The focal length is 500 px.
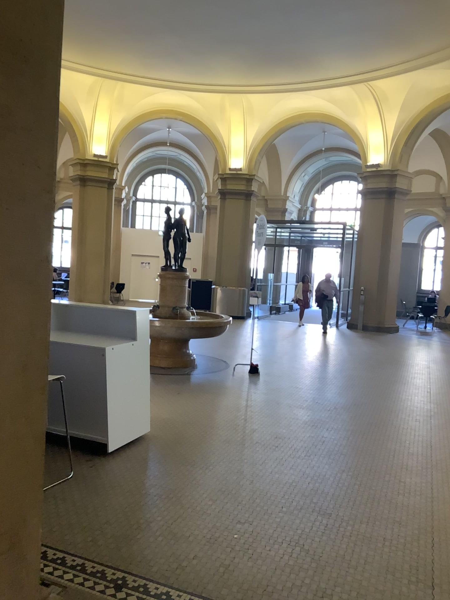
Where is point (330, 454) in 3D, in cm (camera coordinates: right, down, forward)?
(92, 140, 435)

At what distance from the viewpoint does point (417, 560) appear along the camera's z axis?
2.84 m

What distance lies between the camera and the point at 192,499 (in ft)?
11.1

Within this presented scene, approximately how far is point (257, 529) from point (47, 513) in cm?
130

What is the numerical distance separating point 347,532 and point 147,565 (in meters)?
1.24

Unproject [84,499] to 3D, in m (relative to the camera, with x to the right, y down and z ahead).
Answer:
(-0.92, 1.35, 3.30)

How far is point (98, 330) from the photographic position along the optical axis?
4754 mm

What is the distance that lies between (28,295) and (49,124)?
1.79ft

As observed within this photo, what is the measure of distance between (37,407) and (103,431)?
2.62 m

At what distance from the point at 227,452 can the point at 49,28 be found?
3492mm

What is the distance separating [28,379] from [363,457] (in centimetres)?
350

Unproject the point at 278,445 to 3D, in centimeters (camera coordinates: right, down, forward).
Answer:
(49, 136, 448)

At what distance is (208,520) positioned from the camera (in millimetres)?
3109

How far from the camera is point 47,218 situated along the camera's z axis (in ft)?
5.29

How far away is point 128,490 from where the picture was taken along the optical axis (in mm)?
3465

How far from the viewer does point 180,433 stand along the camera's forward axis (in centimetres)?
464

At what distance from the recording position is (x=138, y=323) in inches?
188

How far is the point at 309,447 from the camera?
448cm
